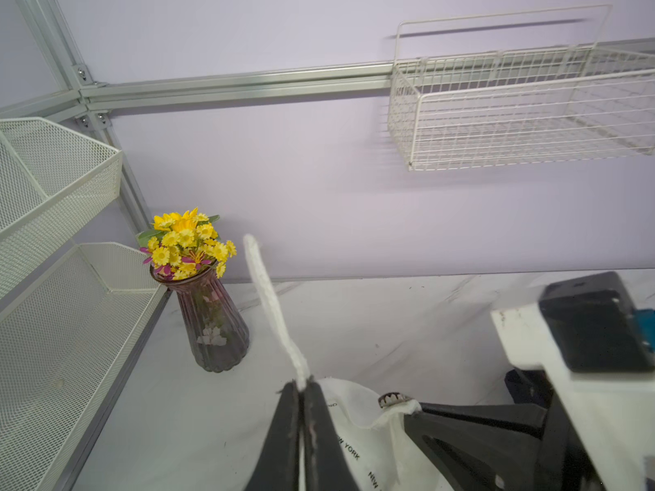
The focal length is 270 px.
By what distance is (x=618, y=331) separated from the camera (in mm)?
113

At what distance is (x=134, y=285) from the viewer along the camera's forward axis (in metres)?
0.422

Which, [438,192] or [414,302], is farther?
[414,302]

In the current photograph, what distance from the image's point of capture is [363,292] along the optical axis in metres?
0.607

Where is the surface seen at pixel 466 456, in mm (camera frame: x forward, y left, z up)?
(184, -87, -125)

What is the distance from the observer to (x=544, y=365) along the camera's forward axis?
13.0 cm

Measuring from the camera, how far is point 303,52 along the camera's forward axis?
1.315 ft

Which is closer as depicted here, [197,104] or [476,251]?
[197,104]

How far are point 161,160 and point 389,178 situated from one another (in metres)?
0.429

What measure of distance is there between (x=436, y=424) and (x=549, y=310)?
10.4cm

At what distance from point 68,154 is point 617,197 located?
886 millimetres

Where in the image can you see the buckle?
(392, 400)

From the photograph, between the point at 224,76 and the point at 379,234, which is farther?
the point at 379,234

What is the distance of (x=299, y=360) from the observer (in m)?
0.094

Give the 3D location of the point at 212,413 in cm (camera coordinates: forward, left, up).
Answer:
(42.6, 18.3, -24.8)

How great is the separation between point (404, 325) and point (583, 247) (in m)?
0.426

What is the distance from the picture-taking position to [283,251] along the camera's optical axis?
0.626 metres

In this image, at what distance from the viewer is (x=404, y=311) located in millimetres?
568
